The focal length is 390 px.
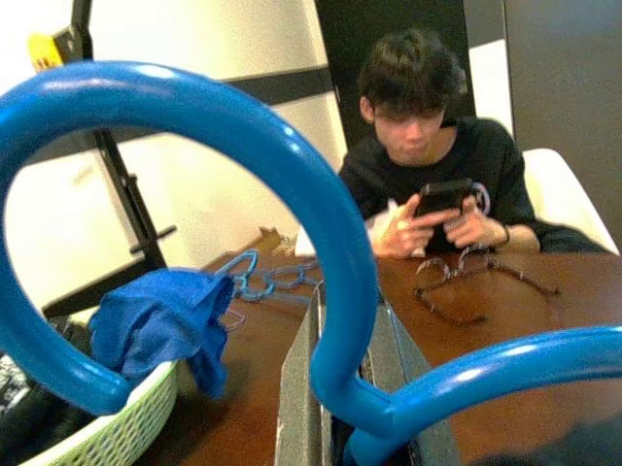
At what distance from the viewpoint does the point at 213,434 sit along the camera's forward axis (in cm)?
38.7

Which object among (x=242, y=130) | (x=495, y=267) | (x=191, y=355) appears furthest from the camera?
(x=495, y=267)

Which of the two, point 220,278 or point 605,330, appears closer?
point 605,330

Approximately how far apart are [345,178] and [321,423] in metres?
0.823

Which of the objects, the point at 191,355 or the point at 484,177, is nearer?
the point at 191,355

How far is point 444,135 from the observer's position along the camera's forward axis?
29.91 inches

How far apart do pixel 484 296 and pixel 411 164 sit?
0.340 meters

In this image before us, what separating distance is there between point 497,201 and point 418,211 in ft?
0.924

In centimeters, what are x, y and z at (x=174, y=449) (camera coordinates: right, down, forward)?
(-13.3, 21.7, 38.2)

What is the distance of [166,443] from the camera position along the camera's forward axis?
39.2 cm

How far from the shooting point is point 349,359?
0.180 feet

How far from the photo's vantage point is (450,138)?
76.8cm

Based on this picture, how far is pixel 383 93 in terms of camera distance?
66.6 centimetres

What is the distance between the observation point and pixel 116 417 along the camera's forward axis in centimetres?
33.7

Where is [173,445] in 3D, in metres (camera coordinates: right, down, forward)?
(-0.136, 0.216, 0.389)

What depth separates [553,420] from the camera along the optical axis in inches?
12.20

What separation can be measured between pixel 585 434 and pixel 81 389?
353 mm

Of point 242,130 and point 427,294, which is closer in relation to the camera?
point 242,130

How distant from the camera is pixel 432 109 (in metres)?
0.655

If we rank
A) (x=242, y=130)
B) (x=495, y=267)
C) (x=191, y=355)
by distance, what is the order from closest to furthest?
1. (x=242, y=130)
2. (x=191, y=355)
3. (x=495, y=267)

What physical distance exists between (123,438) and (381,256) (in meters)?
0.504

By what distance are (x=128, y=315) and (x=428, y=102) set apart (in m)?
0.539

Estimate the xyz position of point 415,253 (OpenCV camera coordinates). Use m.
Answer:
(0.185, 0.047, 0.695)
